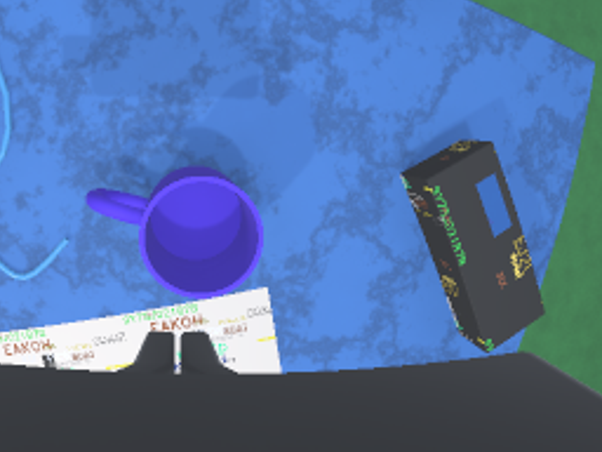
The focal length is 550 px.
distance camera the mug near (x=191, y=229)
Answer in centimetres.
37 cm
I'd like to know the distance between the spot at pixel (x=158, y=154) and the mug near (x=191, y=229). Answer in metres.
0.06 m
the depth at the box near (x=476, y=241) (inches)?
15 in
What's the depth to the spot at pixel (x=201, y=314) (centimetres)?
38 cm
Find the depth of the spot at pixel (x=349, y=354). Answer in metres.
0.42 m
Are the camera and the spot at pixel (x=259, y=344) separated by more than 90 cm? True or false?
False
